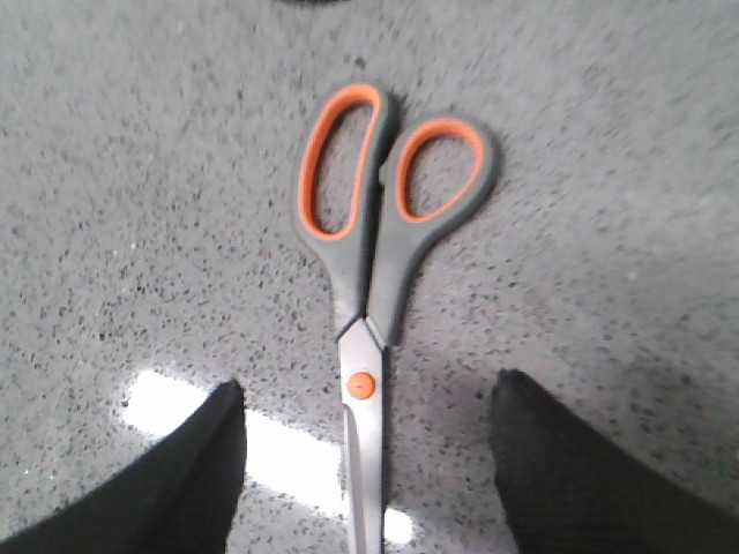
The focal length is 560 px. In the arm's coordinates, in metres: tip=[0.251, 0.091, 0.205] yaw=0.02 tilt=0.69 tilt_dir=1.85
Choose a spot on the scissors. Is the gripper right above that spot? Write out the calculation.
Scissors: pixel (371, 259)
Spot straight below the gripper: (430, 427)
Error right in the picture ≈ -0.017 m
Error up in the picture ≈ 0.062 m
Picture right, in the arm's axes = (cos(yaw), sin(yaw)) = (cos(0.02), sin(0.02)) = (1.000, 0.020)
Picture up, in the arm's axes = (-sin(yaw), cos(yaw)) = (-0.020, 1.000)
Move = error right × picture right + error up × picture up = -0.017 × (1.000, 0.020) + 0.062 × (-0.020, 1.000) = (-0.018, 0.062) m
Goal = tip + move = (0.251, 0.091) + (-0.018, 0.062) = (0.233, 0.153) m
Distance to move = √((-0.018)² + 0.062²) = 0.065 m
Lined up (within 0.02 m)? 0.065 ≥ 0.02, so no
